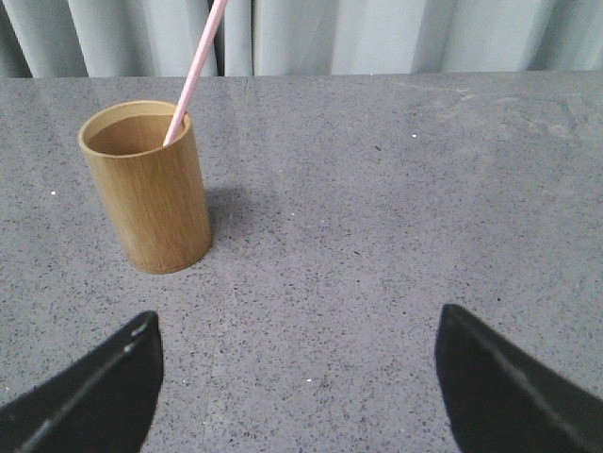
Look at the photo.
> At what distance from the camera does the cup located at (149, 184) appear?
The cup located at (149, 184) is at a depth of 0.340 m.
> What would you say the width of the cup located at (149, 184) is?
A gripper closing on the cup located at (149, 184) needs an opening of about 0.076 m.
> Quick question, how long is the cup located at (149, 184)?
The overall length of the cup located at (149, 184) works out to 0.145 m.
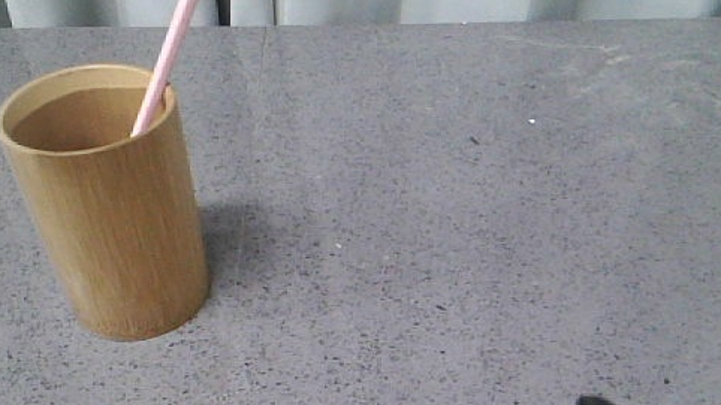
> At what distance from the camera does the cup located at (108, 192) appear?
The cup located at (108, 192) is at a depth of 0.336 m.
